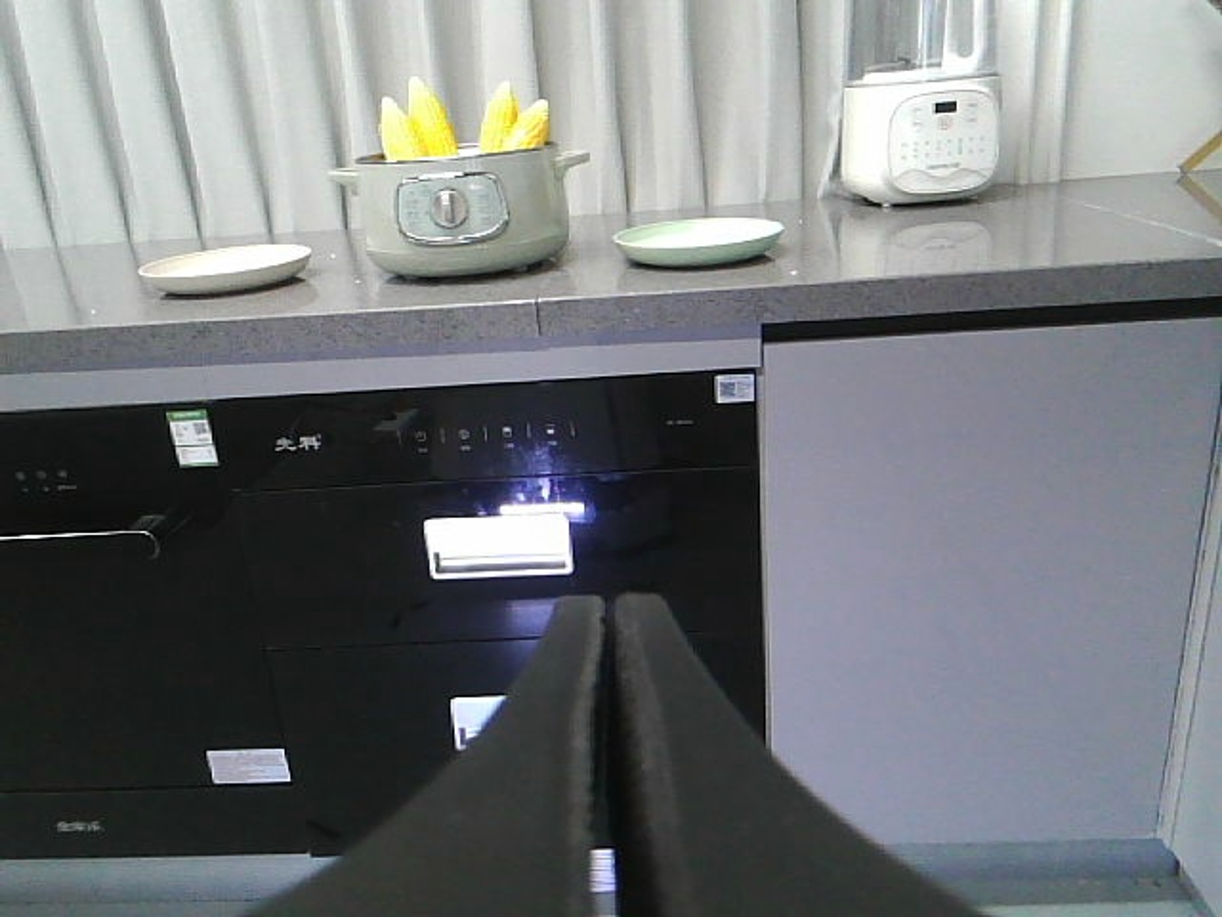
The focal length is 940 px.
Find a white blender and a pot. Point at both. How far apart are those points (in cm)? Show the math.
White blender: pixel (923, 90), depth ≈ 126.8 cm
Pot: pixel (472, 211), depth ≈ 101.3 cm
Gap across the image ≈ 60.4 cm
Depth gap = 126.8 − 101.3 = 25.5 cm
Distance = √(gap across the image² + depth gap²) = √(60.4² + 25.5²) = 65.6 cm
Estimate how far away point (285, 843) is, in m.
1.24
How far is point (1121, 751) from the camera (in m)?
1.13
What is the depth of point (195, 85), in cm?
150.8
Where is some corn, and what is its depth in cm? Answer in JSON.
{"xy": [503, 106], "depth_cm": 117.3}
